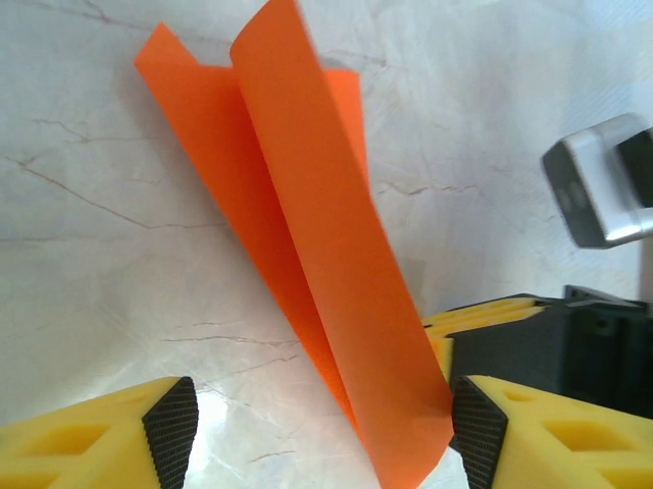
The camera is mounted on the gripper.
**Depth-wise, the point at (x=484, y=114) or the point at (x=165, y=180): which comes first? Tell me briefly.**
The point at (x=165, y=180).

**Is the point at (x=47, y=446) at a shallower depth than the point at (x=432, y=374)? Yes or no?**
Yes.

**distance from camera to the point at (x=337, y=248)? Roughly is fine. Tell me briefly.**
4 in.

